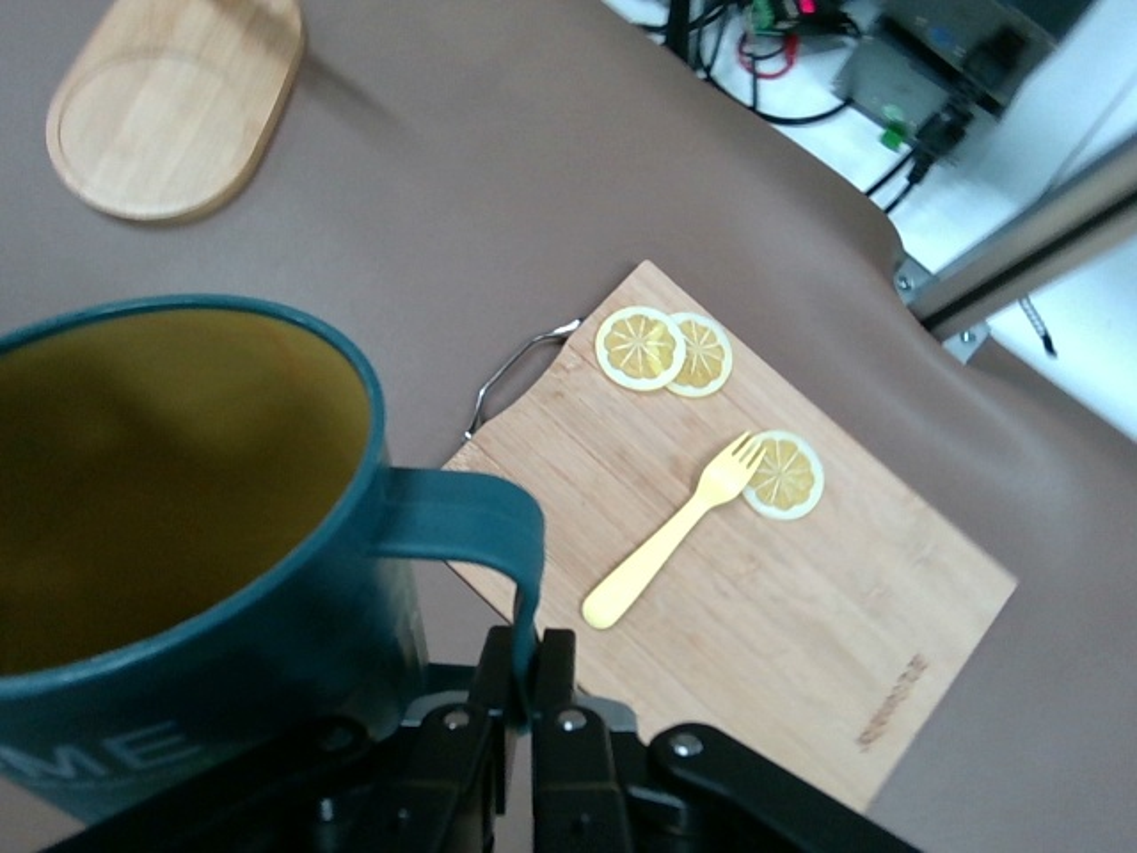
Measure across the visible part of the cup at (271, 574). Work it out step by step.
Physical span ≈ 7.5 cm
Opposite edges: (271, 304), (271, 736)
Span in the image = 736 - 304 = 432 px
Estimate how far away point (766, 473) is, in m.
0.45
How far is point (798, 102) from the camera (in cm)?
54.9
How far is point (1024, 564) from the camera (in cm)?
46.3
